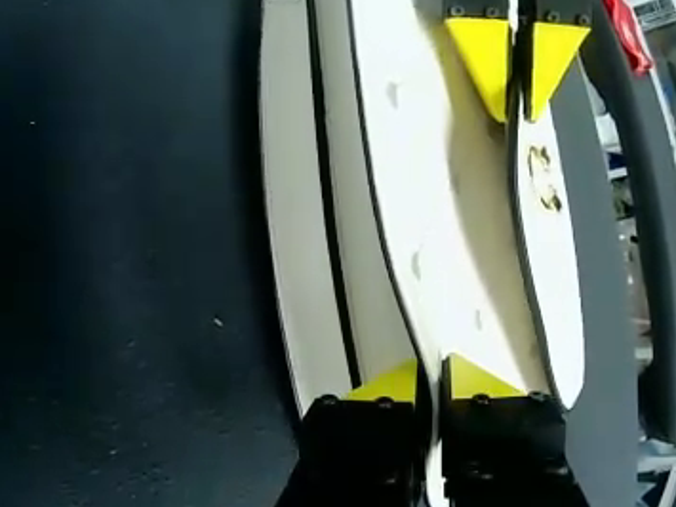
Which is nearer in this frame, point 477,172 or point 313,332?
point 477,172

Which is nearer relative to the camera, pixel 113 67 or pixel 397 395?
pixel 397 395

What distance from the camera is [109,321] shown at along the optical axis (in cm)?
11.0

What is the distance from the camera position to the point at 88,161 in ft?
0.360

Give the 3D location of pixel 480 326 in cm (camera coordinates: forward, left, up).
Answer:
(12.3, -4.5, -2.4)

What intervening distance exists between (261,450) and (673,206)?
1.290 metres

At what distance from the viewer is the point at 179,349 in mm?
123

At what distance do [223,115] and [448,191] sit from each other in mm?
87

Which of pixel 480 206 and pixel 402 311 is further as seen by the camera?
pixel 480 206

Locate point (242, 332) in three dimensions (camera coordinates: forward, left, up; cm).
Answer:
(13.7, 3.4, -2.8)

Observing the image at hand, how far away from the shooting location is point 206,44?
0.447 feet

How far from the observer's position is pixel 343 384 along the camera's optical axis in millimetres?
149

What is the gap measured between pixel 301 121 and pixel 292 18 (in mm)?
49

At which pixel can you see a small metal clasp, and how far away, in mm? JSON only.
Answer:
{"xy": [543, 189], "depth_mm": 136}

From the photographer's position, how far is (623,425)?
0.383m

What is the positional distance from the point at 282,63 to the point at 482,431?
0.480 ft

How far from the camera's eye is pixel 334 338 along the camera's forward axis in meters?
0.152

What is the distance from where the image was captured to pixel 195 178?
0.133 m
